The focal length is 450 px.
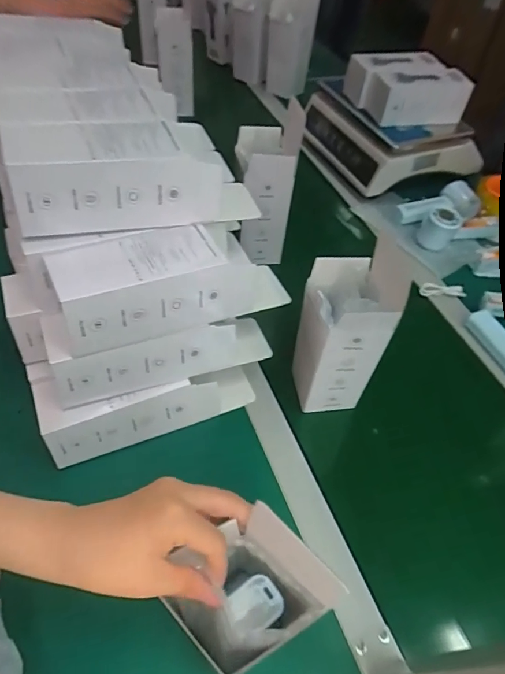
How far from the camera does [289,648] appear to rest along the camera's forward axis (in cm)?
41.8

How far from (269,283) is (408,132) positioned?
1.897ft

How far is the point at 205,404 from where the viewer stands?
542 millimetres

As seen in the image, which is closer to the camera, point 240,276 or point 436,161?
point 240,276

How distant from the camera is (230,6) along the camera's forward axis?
1.214 meters

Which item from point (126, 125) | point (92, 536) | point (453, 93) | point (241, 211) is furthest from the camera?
point (453, 93)

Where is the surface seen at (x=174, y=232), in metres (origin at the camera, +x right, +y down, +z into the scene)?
(-0.082, -0.109, 0.467)

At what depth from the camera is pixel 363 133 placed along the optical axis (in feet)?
3.094

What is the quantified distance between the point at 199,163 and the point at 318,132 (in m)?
0.628

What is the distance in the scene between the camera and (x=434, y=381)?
674 mm

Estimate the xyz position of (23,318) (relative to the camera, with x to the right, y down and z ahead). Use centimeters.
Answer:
(-23.7, -1.9, 46.4)

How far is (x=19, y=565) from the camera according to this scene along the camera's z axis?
26.9 centimetres

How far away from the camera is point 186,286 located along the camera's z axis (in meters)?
0.439

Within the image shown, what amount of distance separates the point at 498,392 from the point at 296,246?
1.474ft

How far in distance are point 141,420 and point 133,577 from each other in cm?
26.3

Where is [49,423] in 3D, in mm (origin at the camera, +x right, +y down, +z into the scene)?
(-211, 90, 465)

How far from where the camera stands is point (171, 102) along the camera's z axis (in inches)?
21.51

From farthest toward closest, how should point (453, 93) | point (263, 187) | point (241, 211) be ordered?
point (453, 93)
point (263, 187)
point (241, 211)

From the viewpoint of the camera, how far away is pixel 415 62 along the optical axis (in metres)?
0.889

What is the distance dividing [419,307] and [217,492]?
1.559 feet

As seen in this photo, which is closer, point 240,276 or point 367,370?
point 240,276

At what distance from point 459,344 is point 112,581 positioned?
1.834 feet

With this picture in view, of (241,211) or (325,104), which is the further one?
(325,104)
